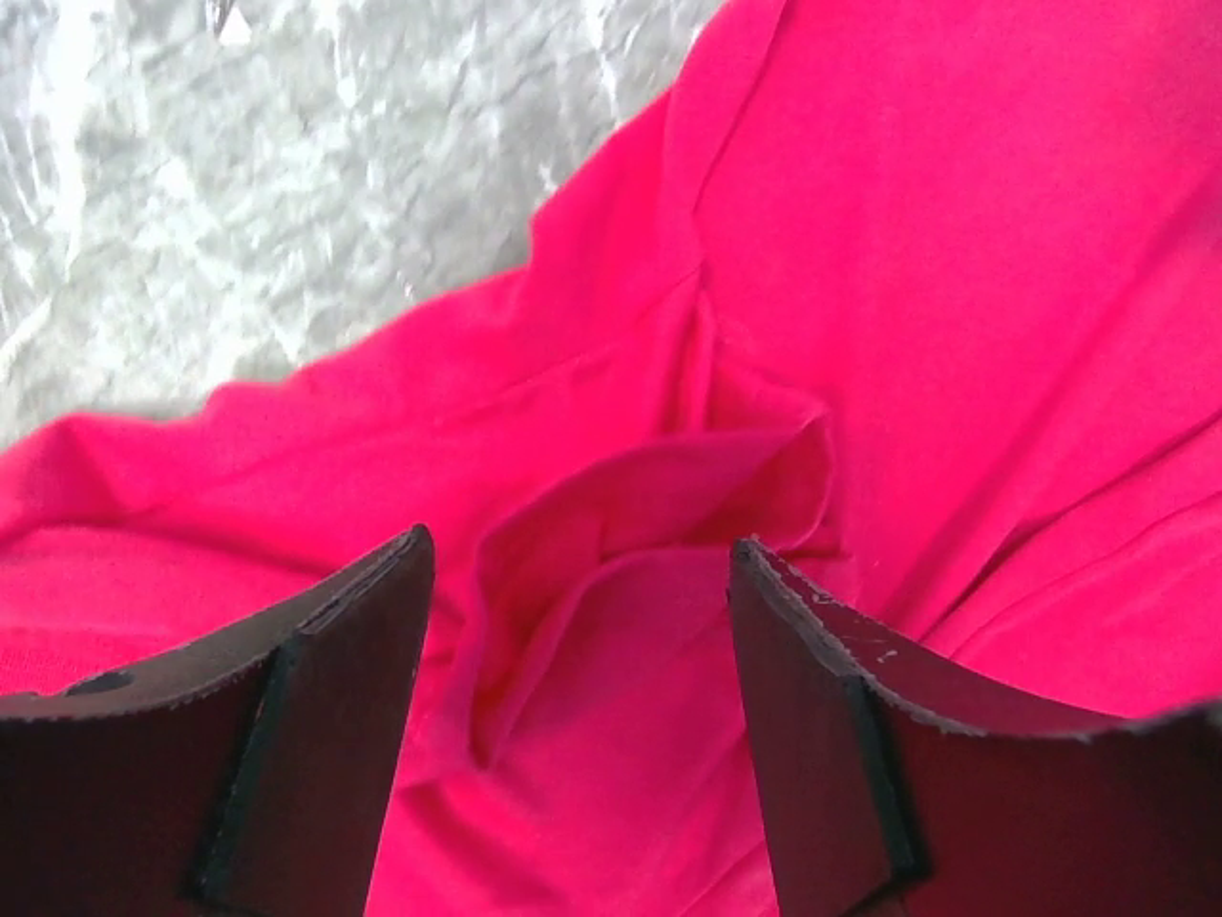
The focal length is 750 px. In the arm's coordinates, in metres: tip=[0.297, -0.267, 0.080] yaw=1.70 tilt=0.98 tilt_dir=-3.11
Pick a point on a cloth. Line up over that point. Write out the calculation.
Cloth: pixel (871, 310)
Going straight down, the gripper lands at: (562, 548)
Error right in the picture ≈ 0.095 m
Error up in the picture ≈ 0.071 m
Picture right, in the arm's axes = (cos(yaw), sin(yaw)) = (cos(1.70), sin(1.70)) = (-0.129, 0.992)
Picture up, in the arm's axes = (-sin(yaw), cos(yaw)) = (-0.992, -0.129)
Move = error right × picture right + error up × picture up = 0.095 × (-0.129, 0.992) + 0.071 × (-0.992, -0.129) = (-0.083, 0.085) m
Goal = tip + move = (0.297, -0.267) + (-0.083, 0.085) = (0.214, -0.182) m
Distance to move = √((-0.083)² + 0.085²) = 0.119 m
Lined up before moving (within 0.02 m)? 0.119 ≥ 0.02, so no
